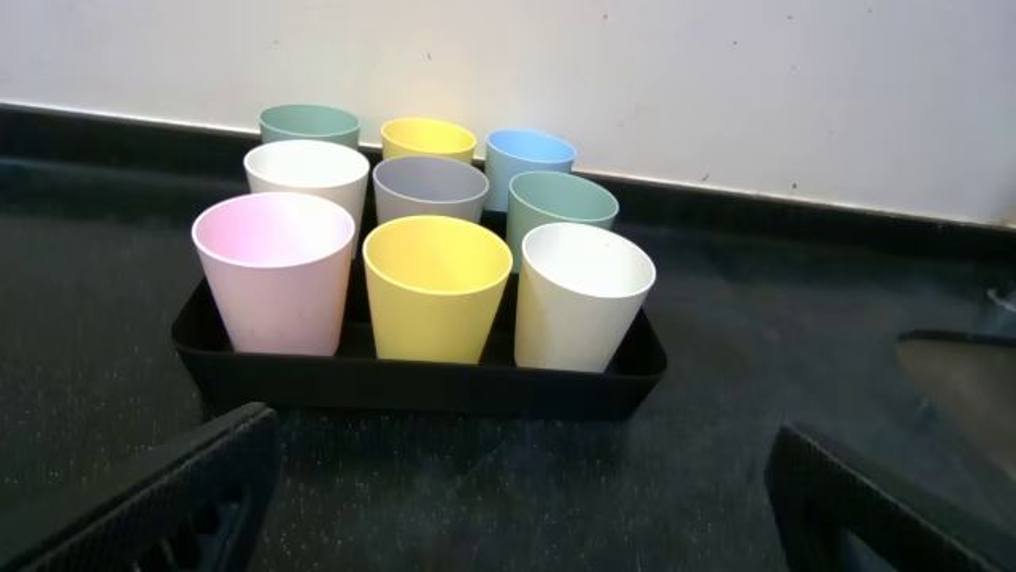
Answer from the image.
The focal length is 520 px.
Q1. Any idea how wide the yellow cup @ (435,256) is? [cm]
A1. That'd be about 6.5 cm.

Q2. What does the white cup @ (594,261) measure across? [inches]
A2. About 2.5 in, judging by the image.

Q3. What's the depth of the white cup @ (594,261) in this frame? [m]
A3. That's 0.304 m.

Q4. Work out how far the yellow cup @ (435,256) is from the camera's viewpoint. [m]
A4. Roughly 0.291 m from the viewpoint.

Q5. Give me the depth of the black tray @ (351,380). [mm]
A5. It's about 264 mm away.

